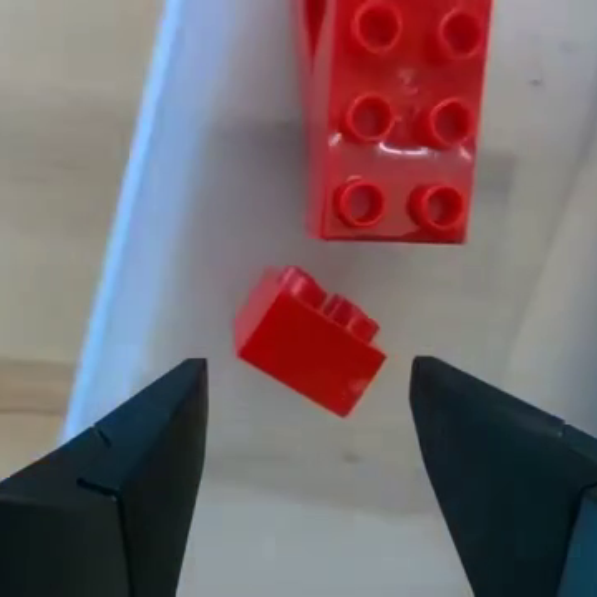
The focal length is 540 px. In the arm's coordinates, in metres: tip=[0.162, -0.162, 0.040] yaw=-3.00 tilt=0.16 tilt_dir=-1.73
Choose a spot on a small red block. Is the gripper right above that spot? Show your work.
Small red block: at (310, 340)
Where the gripper would land: (312, 352)
Error right in the picture ≈ 0.000 m
Error up in the picture ≈ 0.003 m
Picture right, in the arm's axes = (cos(yaw), sin(yaw)) = (cos(-3.00), sin(-3.00)) = (-0.990, -0.141)
Picture up, in the arm's axes = (-sin(yaw), cos(yaw)) = (0.141, -0.990)
Move = error right * picture right + error up * picture up = 0.000 * (-0.990, -0.141) + 0.003 * (0.141, -0.990) = (0.000, -0.003) m
New position = tip + move = (0.162, -0.162) + (0.000, -0.003) = (0.162, -0.165) m
Distance to move = sqrt(0.000^2 + (-0.003)^2) = 0.003 m
Lined up (within 0.02 m)? 0.003 < 0.02, so yes
